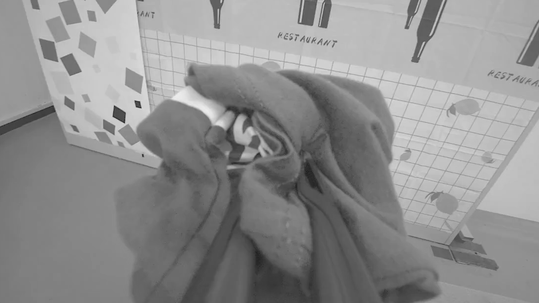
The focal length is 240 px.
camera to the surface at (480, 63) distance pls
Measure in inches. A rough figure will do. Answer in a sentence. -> The image puts the surface at (480, 63) at a depth of 24 in.
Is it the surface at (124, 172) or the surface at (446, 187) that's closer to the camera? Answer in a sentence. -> When the surface at (124, 172) and the surface at (446, 187) are compared by distance to the camera, the closer is the surface at (446, 187).
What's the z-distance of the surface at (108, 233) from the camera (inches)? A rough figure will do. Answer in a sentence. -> The range from the camera to the surface at (108, 233) is 34 in.
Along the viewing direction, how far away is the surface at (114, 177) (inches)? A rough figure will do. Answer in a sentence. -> In camera coordinates, the surface at (114, 177) has a depth of 43 in.
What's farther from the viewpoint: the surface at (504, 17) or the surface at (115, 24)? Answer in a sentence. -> Comparing how far the surface at (504, 17) and the surface at (115, 24) are from the camera, the farther is the surface at (115, 24).
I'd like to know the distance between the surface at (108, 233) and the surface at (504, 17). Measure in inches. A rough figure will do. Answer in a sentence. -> From the surface at (108, 233) to the surface at (504, 17) it is 53 in.
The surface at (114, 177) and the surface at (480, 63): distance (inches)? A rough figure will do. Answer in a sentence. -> The straight-line distance between the surface at (114, 177) and the surface at (480, 63) is 55 in.
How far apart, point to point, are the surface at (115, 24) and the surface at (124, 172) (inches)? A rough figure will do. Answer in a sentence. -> Going straight from the surface at (115, 24) to the surface at (124, 172) covers 25 in.
